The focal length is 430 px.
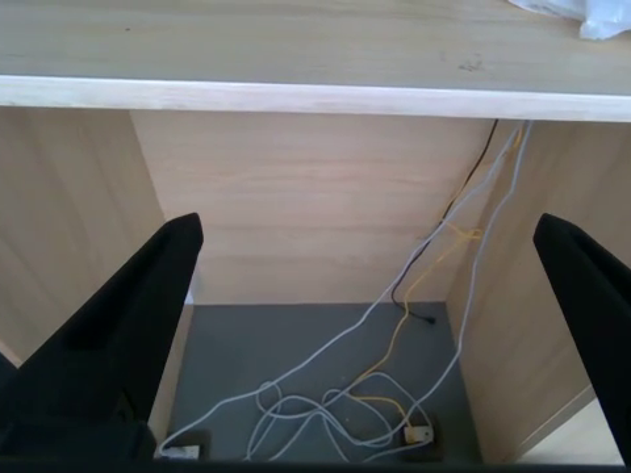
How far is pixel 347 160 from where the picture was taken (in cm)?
88.4

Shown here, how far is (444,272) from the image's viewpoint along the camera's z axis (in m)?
1.136

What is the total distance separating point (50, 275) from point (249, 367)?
61.5cm

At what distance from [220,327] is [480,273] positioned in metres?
0.688

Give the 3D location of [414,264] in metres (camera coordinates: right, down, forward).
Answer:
(0.259, 0.076, 1.115)

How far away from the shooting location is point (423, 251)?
1079 mm

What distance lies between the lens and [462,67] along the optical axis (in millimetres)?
281

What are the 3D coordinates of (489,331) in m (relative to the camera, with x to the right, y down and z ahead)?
(0.391, 0.215, 0.946)

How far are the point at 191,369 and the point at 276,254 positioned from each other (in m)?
0.366

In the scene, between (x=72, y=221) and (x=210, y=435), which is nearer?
(x=72, y=221)

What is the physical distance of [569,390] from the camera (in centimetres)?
67.4

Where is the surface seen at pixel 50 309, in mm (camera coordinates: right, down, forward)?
(-357, 99, 603)

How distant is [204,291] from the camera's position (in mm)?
1192

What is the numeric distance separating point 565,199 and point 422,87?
21.27 inches

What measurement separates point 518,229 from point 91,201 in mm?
753

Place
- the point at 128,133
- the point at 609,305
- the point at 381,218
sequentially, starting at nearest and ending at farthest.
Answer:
the point at 609,305
the point at 128,133
the point at 381,218

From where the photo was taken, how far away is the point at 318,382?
3.577 feet

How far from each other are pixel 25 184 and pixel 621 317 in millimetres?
614

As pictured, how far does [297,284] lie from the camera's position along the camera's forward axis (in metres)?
1.177

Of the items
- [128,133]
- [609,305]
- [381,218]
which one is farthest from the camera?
[381,218]

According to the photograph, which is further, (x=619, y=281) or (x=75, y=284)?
(x=75, y=284)

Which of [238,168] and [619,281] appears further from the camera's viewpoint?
[238,168]

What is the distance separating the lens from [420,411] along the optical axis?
104.8cm
